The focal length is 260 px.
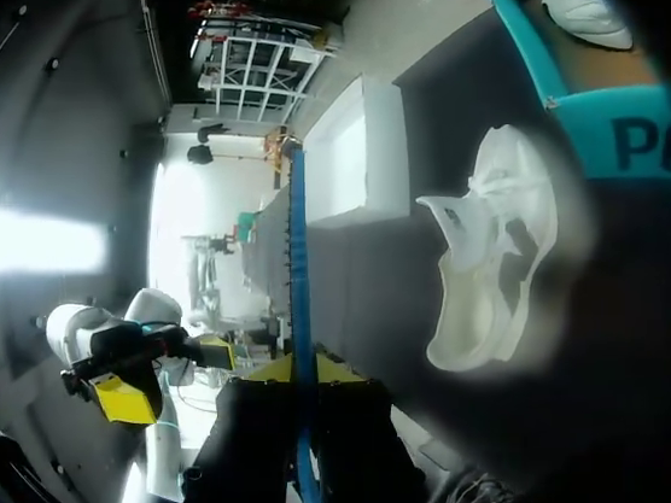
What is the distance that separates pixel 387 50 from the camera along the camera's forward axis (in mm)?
1657

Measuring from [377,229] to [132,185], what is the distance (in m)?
4.872

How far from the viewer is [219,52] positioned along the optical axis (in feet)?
9.308

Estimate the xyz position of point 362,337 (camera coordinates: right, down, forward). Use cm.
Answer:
(6.9, 20.7, 59.4)

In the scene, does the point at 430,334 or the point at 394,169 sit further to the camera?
the point at 394,169

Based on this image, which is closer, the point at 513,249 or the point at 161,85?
the point at 513,249

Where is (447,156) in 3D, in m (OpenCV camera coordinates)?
(0.185, -0.155, 0.369)

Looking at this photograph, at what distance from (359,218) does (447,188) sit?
22.2 cm

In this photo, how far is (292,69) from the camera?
3.351 meters

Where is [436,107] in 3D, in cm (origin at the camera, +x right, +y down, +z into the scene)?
(18.5, -25.3, 37.6)

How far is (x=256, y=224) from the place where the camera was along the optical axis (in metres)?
2.485

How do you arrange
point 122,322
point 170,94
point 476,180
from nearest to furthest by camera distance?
point 122,322 → point 476,180 → point 170,94

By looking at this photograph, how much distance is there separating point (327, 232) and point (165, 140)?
4.798m

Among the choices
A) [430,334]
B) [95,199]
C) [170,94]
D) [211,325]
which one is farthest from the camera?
[170,94]

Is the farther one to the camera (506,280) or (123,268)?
(123,268)

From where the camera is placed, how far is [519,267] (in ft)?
0.716

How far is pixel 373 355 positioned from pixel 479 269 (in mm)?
402

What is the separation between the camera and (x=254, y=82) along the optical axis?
11.170ft

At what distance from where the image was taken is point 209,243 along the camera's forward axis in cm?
157.0

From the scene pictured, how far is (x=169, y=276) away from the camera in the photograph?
376.8 cm

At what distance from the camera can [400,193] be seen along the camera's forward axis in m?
0.450

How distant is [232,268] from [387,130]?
414.9 cm

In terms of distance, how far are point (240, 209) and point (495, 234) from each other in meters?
4.553
